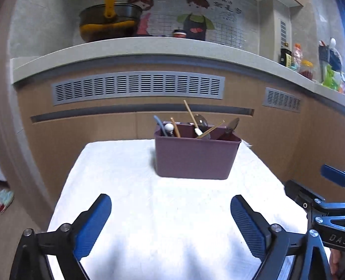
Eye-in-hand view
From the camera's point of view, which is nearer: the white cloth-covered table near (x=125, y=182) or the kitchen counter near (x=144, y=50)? the white cloth-covered table
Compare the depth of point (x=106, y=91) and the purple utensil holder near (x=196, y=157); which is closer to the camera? the purple utensil holder near (x=196, y=157)
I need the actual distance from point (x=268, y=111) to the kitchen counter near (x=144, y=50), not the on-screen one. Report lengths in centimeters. 52.7 centimetres
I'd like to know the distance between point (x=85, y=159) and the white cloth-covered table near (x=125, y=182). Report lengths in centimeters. 15.2 centimetres
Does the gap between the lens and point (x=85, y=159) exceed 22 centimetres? yes
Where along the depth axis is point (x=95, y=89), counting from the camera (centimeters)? 41.6 centimetres
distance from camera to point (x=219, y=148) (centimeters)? 30.6 centimetres
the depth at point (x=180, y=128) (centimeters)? 36.8 centimetres
